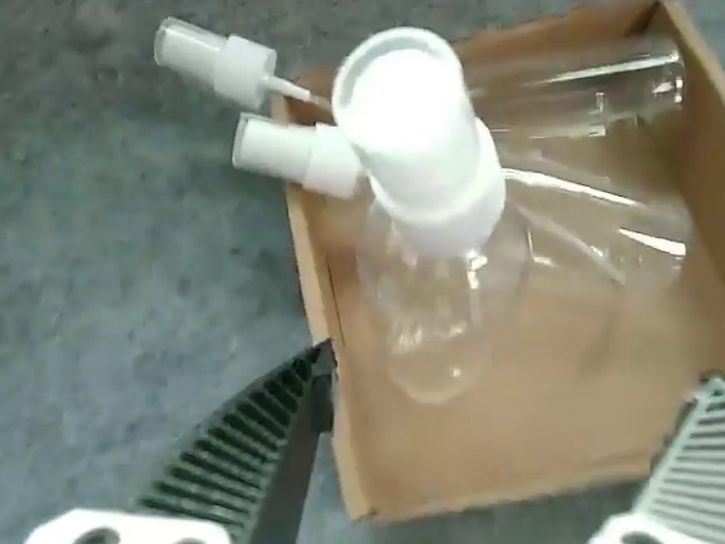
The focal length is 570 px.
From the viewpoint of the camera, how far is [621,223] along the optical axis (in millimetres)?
223

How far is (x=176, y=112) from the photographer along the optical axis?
0.874 feet

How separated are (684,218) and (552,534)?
127 millimetres

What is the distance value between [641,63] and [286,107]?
132 mm

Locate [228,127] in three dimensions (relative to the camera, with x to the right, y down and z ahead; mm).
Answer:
(-61, -67, 260)

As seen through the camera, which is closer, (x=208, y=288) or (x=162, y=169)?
(x=208, y=288)

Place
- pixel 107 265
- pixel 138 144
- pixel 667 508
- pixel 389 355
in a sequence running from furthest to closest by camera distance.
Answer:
1. pixel 138 144
2. pixel 107 265
3. pixel 389 355
4. pixel 667 508

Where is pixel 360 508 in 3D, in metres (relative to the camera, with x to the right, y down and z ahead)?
(-0.001, 0.063, 0.151)

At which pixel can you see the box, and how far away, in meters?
(320, 316), 0.175 meters

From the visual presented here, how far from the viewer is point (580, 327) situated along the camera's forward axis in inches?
8.21

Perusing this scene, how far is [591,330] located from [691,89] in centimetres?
9.3

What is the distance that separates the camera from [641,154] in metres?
0.23

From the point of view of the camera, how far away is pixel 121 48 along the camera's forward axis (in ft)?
0.94

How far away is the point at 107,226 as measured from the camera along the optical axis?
24.5 centimetres

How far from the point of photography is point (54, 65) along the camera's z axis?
11.27 inches

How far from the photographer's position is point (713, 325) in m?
0.20

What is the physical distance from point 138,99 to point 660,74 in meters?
0.23

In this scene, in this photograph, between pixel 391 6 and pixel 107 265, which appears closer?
pixel 107 265
